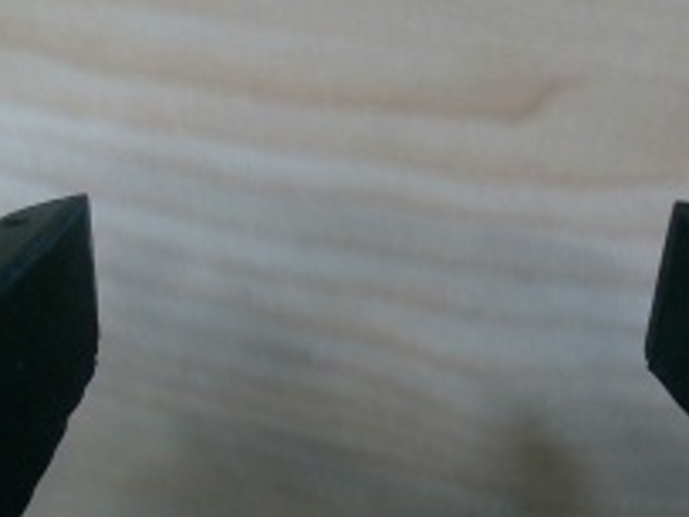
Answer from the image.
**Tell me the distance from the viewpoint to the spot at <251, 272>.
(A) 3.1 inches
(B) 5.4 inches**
B

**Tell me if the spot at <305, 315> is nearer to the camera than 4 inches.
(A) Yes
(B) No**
B

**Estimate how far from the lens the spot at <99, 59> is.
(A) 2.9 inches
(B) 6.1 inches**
B

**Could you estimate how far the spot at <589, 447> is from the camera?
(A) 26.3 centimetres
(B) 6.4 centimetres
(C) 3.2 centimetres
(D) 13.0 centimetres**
D

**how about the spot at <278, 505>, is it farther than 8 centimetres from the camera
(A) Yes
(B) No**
A

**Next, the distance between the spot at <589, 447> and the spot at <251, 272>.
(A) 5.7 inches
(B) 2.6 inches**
B

